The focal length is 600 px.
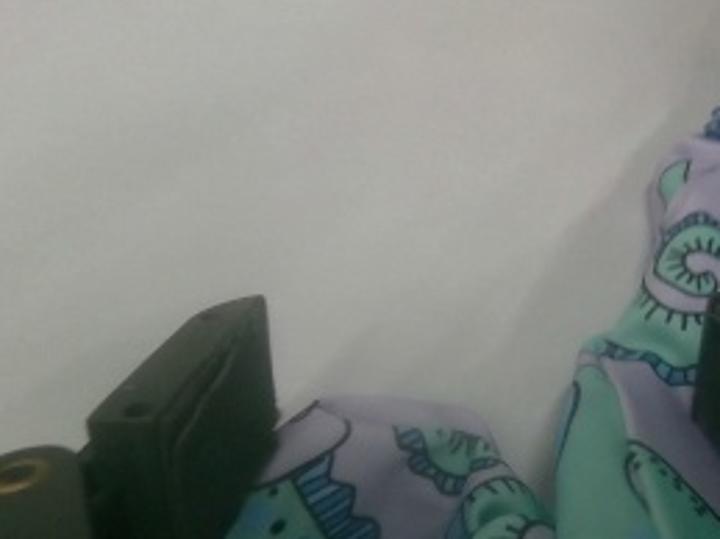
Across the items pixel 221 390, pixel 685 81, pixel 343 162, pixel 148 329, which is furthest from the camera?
pixel 685 81

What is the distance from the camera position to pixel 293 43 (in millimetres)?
177

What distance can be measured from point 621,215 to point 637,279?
21 mm

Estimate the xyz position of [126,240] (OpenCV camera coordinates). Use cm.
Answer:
(-5.2, -0.6, 14.1)

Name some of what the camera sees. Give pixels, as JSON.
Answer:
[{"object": "cloth", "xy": [418, 515]}]

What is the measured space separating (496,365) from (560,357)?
1.5 cm

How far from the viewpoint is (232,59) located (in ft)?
0.564

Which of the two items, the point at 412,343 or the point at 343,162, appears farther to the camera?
the point at 343,162

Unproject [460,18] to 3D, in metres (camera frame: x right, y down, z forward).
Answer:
(0.032, -0.078, 0.188)

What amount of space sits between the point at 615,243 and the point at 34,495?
0.133 meters

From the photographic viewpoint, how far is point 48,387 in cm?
12.3

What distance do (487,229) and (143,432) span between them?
102mm

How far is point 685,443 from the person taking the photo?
8.9cm

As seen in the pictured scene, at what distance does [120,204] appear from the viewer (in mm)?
146

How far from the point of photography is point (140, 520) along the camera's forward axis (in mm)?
70

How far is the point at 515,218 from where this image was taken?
15.0cm

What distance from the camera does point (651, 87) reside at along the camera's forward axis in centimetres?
17.8

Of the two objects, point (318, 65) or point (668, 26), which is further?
point (668, 26)
